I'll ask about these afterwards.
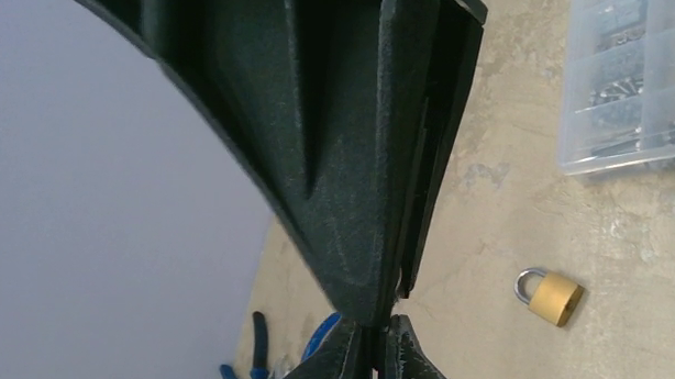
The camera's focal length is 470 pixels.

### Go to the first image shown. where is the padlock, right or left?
Right

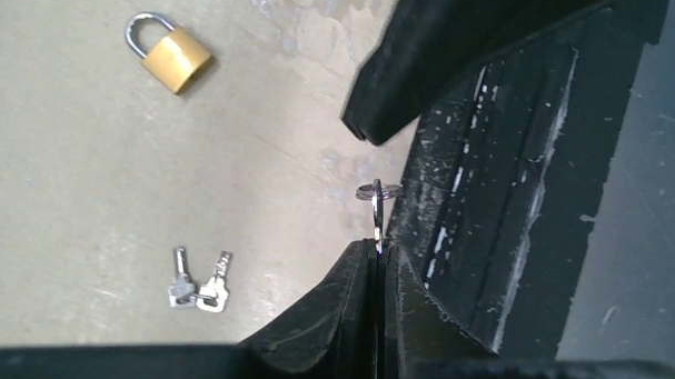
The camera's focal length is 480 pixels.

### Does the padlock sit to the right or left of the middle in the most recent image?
Left

